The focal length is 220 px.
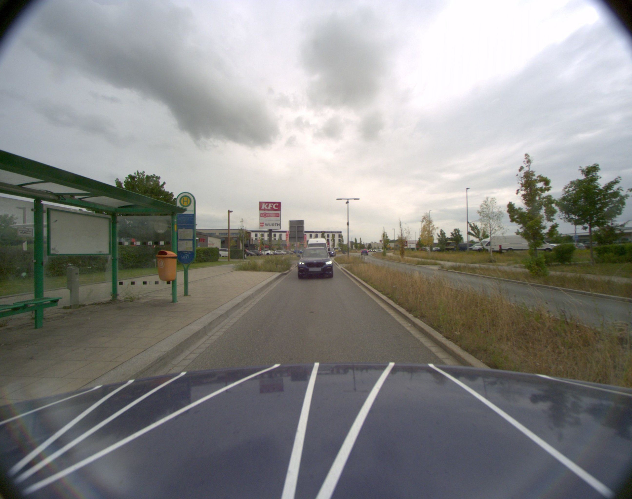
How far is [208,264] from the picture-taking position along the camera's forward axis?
66.0ft

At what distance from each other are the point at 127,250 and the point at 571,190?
923 inches

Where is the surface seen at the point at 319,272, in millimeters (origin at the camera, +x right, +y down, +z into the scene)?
(86, 1018, 11106)

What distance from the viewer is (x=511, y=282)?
1060cm

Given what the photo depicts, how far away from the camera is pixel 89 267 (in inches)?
444

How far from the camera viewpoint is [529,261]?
1075 cm

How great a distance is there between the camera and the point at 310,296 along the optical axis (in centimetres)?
780

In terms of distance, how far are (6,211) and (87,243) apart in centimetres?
140

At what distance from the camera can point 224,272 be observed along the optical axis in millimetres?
14018

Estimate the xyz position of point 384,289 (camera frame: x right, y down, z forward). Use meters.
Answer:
(2.32, 1.30, 7.70)

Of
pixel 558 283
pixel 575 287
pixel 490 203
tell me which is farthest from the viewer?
pixel 490 203

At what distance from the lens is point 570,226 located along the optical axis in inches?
576

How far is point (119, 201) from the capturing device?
12.6 feet

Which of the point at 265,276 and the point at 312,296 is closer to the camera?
the point at 312,296

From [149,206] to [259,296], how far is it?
4349mm

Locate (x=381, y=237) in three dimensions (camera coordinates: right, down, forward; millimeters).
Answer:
(11450, -2615, 39408)

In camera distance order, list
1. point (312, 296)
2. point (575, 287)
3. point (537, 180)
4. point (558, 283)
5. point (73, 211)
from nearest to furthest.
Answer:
point (73, 211)
point (312, 296)
point (575, 287)
point (558, 283)
point (537, 180)

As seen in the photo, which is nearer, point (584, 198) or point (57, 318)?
point (57, 318)

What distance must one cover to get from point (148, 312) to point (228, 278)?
5.84 metres

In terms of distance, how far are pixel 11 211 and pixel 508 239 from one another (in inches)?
1563

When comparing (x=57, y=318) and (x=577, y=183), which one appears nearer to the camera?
(x=57, y=318)

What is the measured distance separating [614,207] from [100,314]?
2387cm

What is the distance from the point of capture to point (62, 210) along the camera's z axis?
14.3 ft
